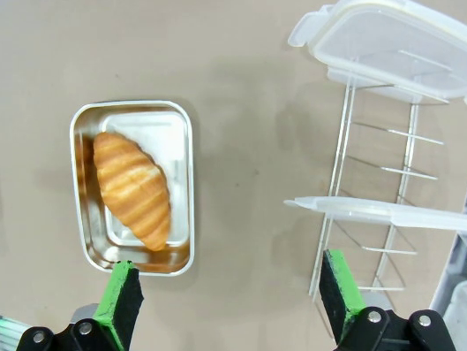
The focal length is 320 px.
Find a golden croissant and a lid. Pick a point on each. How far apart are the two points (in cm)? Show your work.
Golden croissant: pixel (132, 184), depth ≈ 32.6 cm
Lid: pixel (384, 41), depth ≈ 22.3 cm
Difference across the image ≈ 25.5 cm
Depth difference = 32.6 − 22.3 = 10.3 cm
Straight-line distance = √(difference across the image² + depth difference²) = √(25.5² + 10.3²) = 27.5 cm
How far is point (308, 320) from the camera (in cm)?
41.4
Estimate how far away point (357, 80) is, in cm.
32.0
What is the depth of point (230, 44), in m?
0.327
